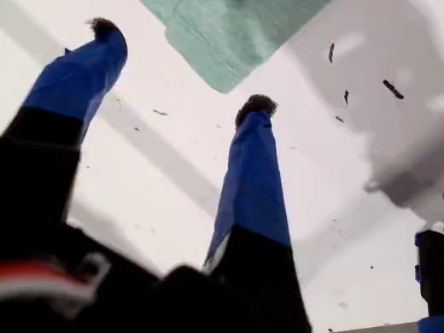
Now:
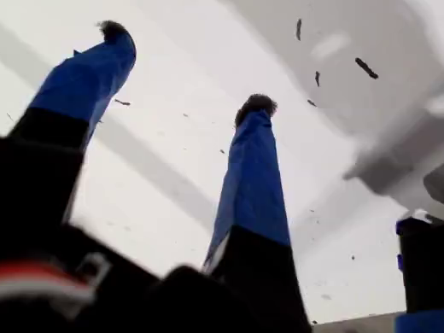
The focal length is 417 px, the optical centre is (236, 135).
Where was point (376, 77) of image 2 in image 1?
[402, 97]
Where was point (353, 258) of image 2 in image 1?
[371, 267]
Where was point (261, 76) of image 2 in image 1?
[293, 93]
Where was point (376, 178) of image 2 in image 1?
[397, 191]
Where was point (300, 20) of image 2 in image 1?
[332, 43]
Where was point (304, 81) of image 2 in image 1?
[332, 99]
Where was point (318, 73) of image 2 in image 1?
[347, 92]
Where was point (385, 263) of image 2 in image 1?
[402, 274]
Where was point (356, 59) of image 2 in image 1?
[384, 81]
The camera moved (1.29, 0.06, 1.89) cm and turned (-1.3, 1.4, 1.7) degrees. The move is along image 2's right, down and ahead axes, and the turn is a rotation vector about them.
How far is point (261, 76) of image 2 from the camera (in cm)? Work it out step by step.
Match in image 1: (293, 93)
Lens distortion: small
Corrected for the turn = (293, 93) rotated by (1.3, -1.4, -1.7) degrees = (281, 82)
Parallax in x = 281 - 261 = 20 px
Pixels from centre = 281 - 236 = 45 px
Depth = (focal length · move right - pixels from centre · move ahead) / parallax = (417 · 1.29 - 45 · 1.89) / 20 = (537.93 - 85.05) / 20 = 452.88 / 20 = 22.6 cm
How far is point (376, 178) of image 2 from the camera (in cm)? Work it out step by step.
Match in image 1: (397, 191)
Lens distortion: small
Corrected for the turn = (397, 191) rotated by (1.3, -1.4, -1.7) degrees = (386, 176)
Parallax in x = 386 - 376 = 10 px
Pixels from centre = 386 - 236 = 150 px
Depth = (focal length · move right - pixels from centre · move ahead) / parallax = (417 · 1.29 - 150 · 1.89) / 10 = (537.93 - 283.5) / 10 = 254.43 / 10 = 25.4 cm
